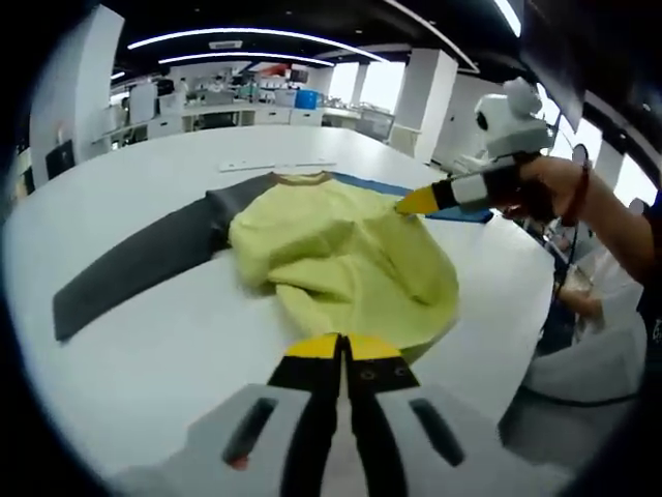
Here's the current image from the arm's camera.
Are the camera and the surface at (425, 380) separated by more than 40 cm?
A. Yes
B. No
B.
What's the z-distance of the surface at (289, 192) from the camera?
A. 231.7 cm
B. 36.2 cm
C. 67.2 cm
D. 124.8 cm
B.
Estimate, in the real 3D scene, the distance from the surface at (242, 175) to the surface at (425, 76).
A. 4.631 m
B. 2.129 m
A.
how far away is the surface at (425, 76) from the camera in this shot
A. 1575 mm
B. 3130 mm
B.
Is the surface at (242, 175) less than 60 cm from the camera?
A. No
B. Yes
B.
